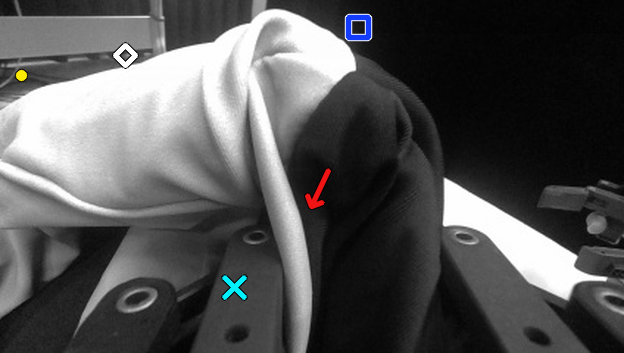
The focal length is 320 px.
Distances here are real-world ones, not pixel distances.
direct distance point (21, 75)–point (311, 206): 2.06 meters
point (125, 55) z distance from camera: 1.88 meters
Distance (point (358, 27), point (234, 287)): 1.38 meters
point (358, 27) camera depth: 1.27 meters
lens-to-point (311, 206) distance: 0.07 meters
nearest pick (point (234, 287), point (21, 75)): Point (234, 287)
